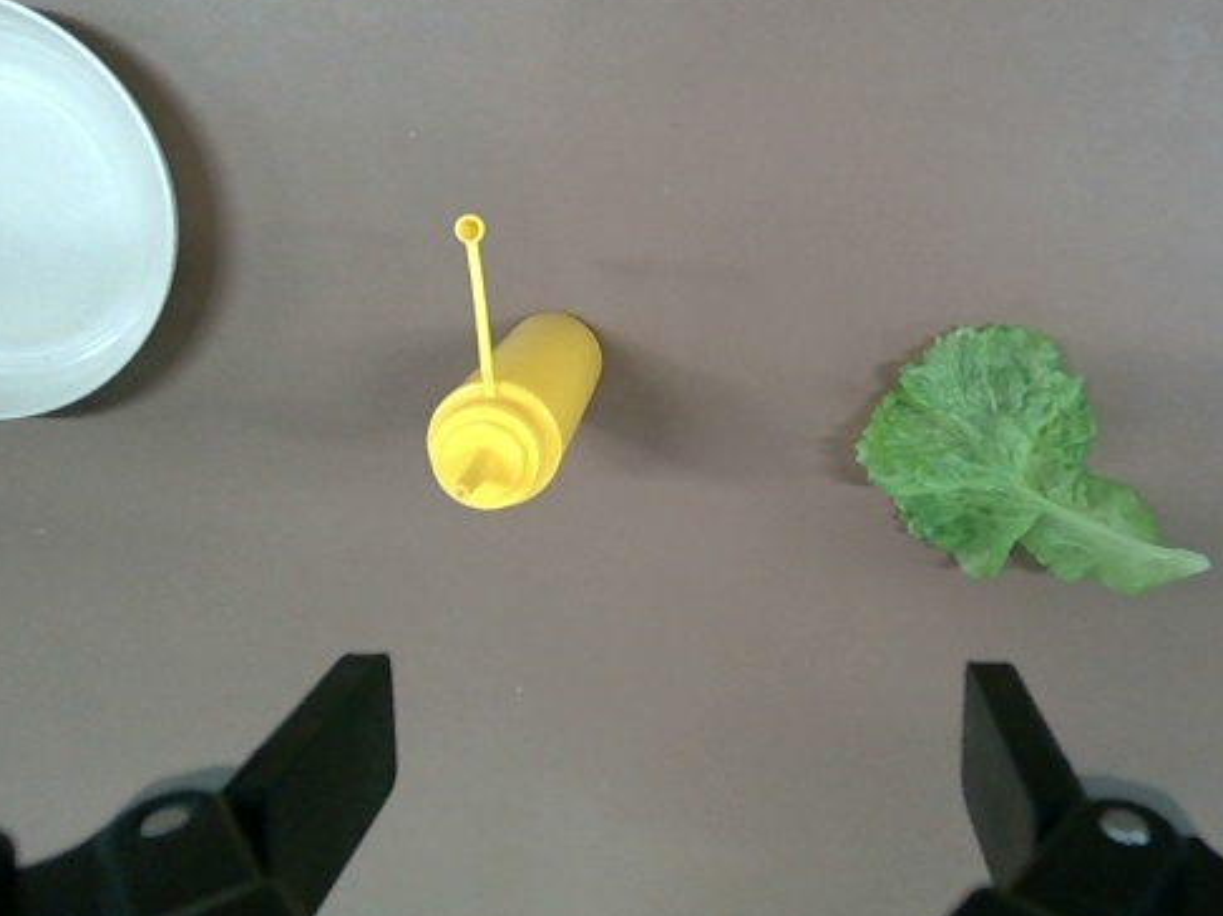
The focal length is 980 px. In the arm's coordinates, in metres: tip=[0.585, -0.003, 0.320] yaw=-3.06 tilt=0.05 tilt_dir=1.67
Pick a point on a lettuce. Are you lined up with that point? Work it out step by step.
Lettuce: pixel (977, 444)
Where the gripper would land: (721, 342)
Offset right in the image ≈ 0.123 m
Offset up in the image ≈ -0.047 m
Image right, in the arm's axes = (cos(yaw), sin(yaw)) = (cos(-3.06), sin(-3.06)) = (-0.997, -0.082)
Image up, in the arm's axes = (-sin(yaw), cos(yaw)) = (0.082, -0.997)
Move = offset right · image right + offset up · image up = 0.123 · (-0.997, -0.082) + (-0.047) · (0.082, -0.997) = (-0.126, 0.037) m
Target = tip + move = (0.585, -0.003) + (-0.126, 0.037) = (0.459, 0.034) m
Length of the move = √((-0.126)² + 0.037²) = 0.131 m
Lined up (within 0.02 m)? 0.131 ≥ 0.02, so no
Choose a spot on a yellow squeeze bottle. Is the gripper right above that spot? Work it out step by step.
Yellow squeeze bottle: pixel (502, 431)
Where the gripper would land: (721, 342)
Offset right in the image ≈ -0.071 m
Offset up in the image ≈ -0.002 m
Image right, in the arm's axes = (cos(yaw), sin(yaw)) = (cos(-3.06), sin(-3.06)) = (-0.997, -0.082)
Image up, in the arm's axes = (-sin(yaw), cos(yaw)) = (0.082, -0.997)
Move = offset right · image right + offset up · image up = -0.071 · (-0.997, -0.082) + (-0.002) · (0.082, -0.997) = (0.071, 0.008) m
Target = tip + move = (0.585, -0.003) + (0.071, 0.008) = (0.656, 0.005) m
Length of the move = √(0.071² + 0.008²) = 0.071 m
Lined up (within 0.02 m)? 0.071 ≥ 0.02, so no
